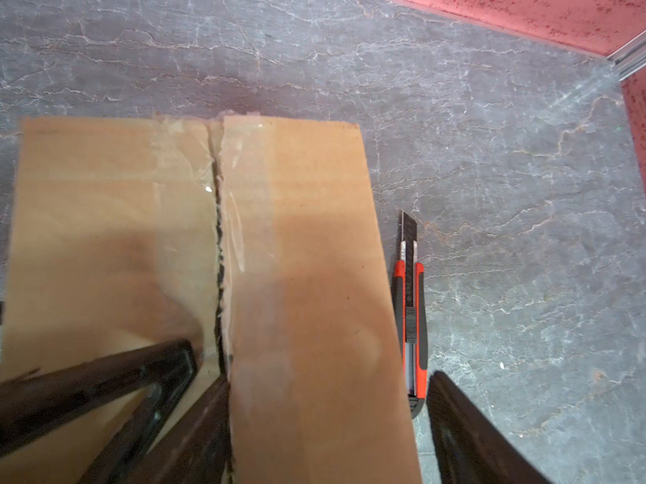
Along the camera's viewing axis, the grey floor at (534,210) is 0.342 metres out.
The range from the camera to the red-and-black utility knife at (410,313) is 0.269 metres.
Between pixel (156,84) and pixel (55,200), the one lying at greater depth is pixel (156,84).
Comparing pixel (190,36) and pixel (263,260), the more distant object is pixel (190,36).
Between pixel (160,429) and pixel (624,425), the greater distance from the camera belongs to pixel (624,425).
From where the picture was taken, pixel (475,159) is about 0.340 metres away.
